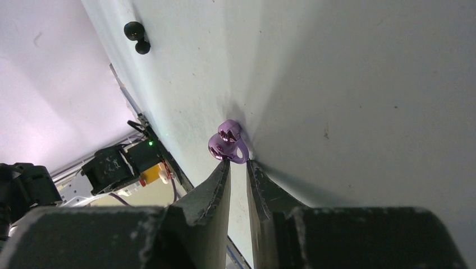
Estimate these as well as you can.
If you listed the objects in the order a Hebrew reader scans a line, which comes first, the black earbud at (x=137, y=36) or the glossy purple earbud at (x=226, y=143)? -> the glossy purple earbud
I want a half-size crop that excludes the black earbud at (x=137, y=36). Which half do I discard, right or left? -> left
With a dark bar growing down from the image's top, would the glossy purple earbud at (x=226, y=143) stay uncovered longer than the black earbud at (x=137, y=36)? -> yes
